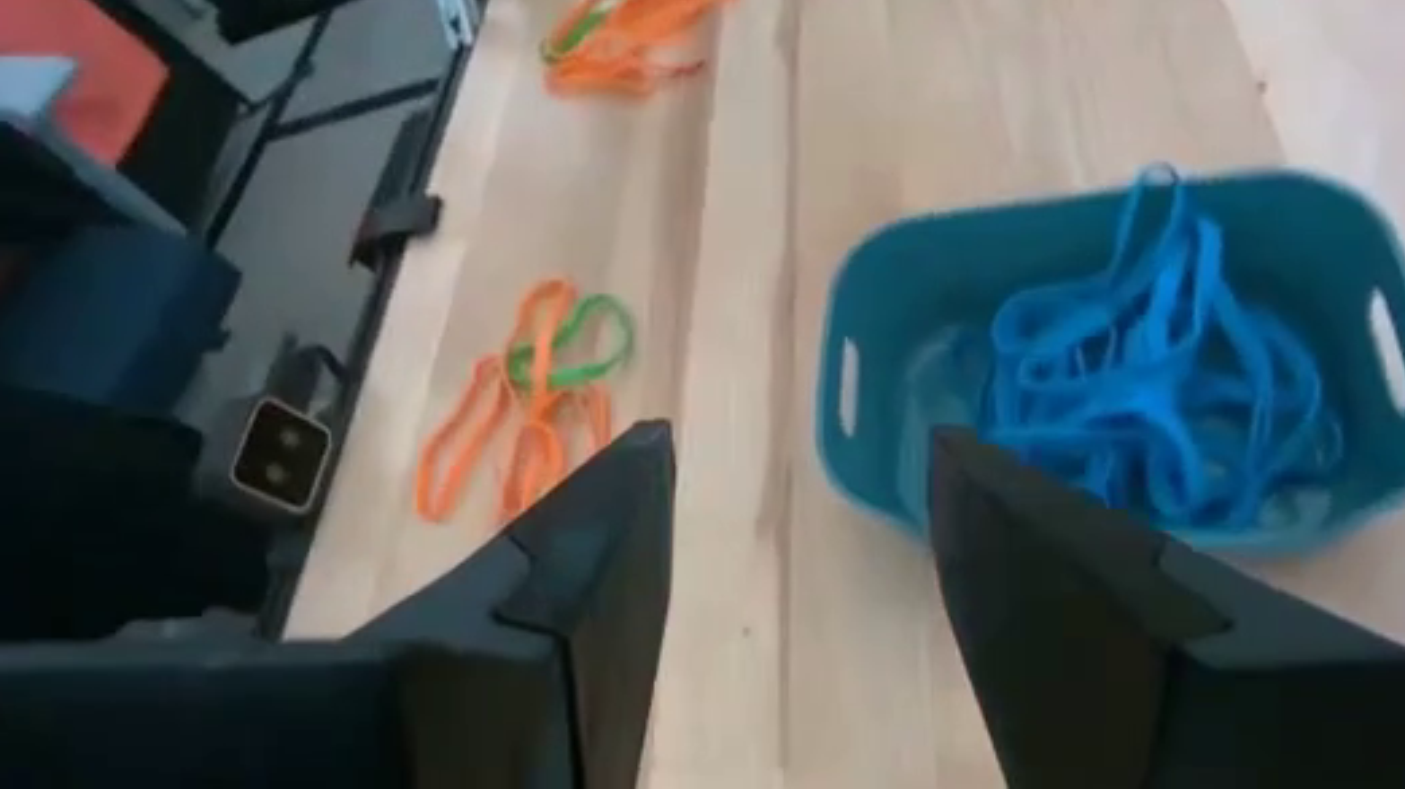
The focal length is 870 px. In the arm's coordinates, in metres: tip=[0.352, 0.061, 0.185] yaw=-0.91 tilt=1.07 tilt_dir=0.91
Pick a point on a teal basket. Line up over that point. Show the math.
Teal basket: at (1314, 262)
Going straight down, the gripper lands at: (1030, 747)
Gap right in the picture ≈ 0.110 m
Gap up in the picture ≈ 0.114 m
Picture right, in the arm's axes = (cos(yaw), sin(yaw)) = (cos(-0.91), sin(-0.91)) = (0.614, -0.790)
Picture up, in the arm's axes = (-sin(yaw), cos(yaw)) = (0.790, 0.614)
Move = gap right × picture right + gap up × picture up = 0.110 × (0.614, -0.790) + 0.114 × (0.790, 0.614) = (0.158, -0.017) m
New position = tip + move = (0.352, 0.061) + (0.158, -0.017) = (0.510, 0.044) m
Distance to move = √(0.158² + (-0.017)²) = 0.159 m
Lined up to begin with (within 0.02 m)? 0.159 ≥ 0.02, so no
